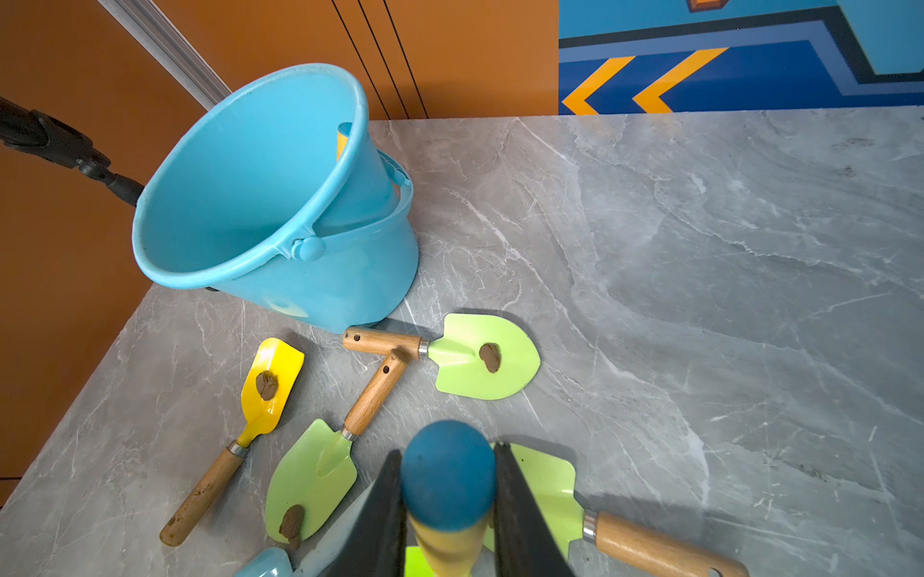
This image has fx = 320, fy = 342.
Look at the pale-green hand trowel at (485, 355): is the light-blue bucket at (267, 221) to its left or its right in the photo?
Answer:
left
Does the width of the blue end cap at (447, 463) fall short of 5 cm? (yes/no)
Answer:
yes
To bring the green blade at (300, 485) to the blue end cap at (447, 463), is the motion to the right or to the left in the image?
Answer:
right
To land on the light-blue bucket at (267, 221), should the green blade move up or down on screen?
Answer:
up
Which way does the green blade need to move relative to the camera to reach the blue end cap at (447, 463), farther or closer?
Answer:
closer
